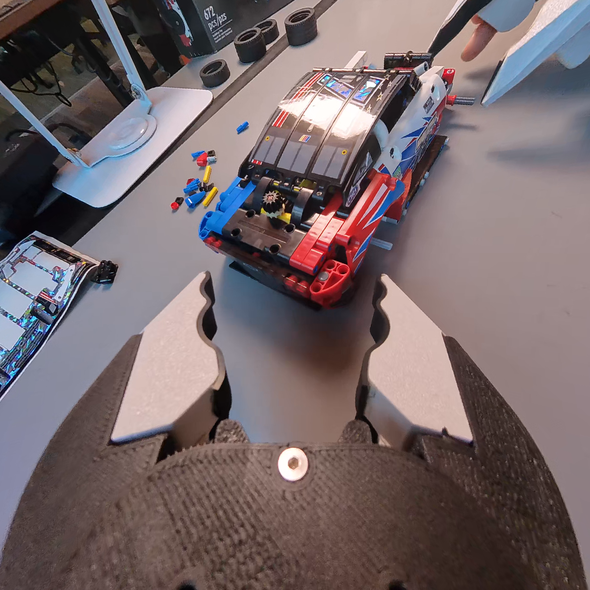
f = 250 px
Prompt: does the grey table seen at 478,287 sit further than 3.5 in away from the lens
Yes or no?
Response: Yes.

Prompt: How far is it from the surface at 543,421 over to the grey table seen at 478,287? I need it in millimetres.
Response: 75 mm.

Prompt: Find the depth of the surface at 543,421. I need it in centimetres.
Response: 12.1 cm.

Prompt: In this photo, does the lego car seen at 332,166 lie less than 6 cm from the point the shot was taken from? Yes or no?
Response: No.

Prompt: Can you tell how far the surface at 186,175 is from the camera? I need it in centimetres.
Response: 28.3 cm.

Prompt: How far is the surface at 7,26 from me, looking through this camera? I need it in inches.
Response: 35.8 in.

